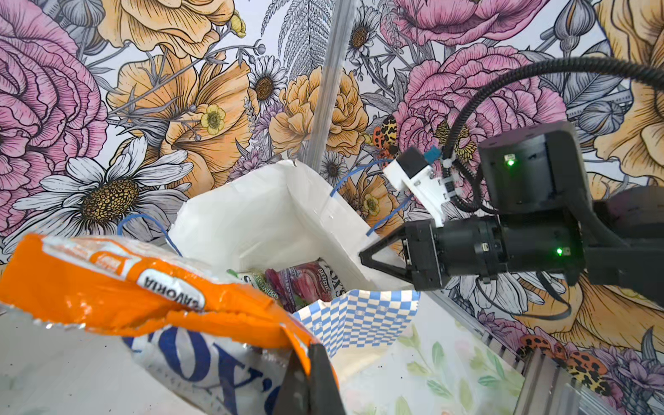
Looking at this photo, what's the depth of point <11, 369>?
40.4 cm.
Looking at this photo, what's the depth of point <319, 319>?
32.3 cm.
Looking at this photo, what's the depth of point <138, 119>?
49.2 cm.
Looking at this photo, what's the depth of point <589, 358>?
62.4 cm.
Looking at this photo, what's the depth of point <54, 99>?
39.2 cm.
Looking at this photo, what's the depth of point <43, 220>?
46.0 cm.
